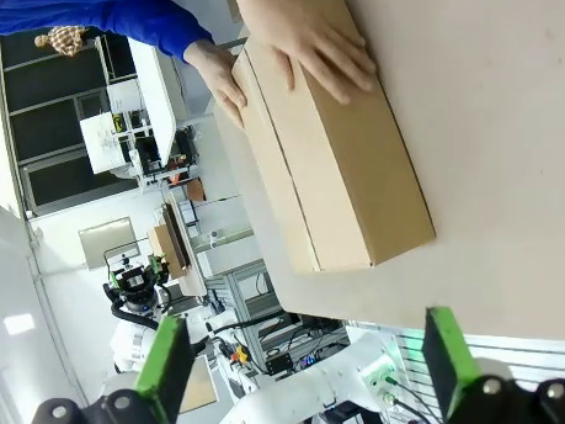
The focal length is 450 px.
Query: Of pixel (303,290) and pixel (547,179), which lies nearer to the camera?
Result: Pixel (547,179)
Query: Of pixel (380,305) and pixel (246,169), which lies nearer to the camera?
Result: Pixel (380,305)
Query: Of pixel (481,68) and pixel (222,321), which lies nearer to the camera?
Result: Pixel (481,68)
Query: is pixel (155,58) further away than 2.8 m from cam
Write 1 for yes and 0 for no.
Result: 0
